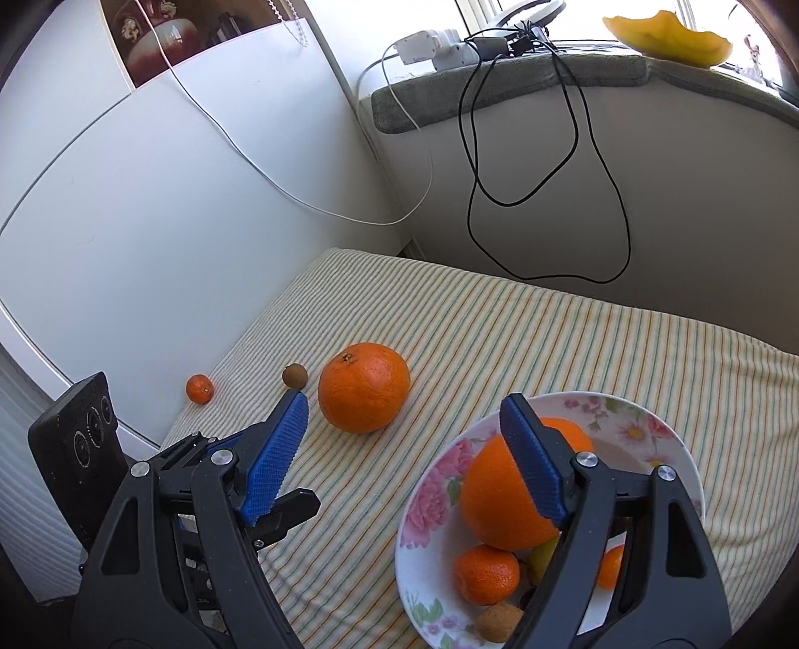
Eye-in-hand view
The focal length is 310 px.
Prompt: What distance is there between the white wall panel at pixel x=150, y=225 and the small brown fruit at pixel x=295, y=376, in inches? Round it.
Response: 11 in or so.

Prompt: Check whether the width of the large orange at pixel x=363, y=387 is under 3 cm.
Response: No

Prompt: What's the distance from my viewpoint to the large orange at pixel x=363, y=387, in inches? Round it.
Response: Approximately 8 in.

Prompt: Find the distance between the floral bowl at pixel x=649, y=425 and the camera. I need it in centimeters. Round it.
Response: Depth: 12 cm.

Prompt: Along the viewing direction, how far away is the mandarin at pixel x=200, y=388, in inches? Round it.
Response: Estimated at 13 in.

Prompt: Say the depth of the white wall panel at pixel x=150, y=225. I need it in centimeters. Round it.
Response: The depth is 28 cm.

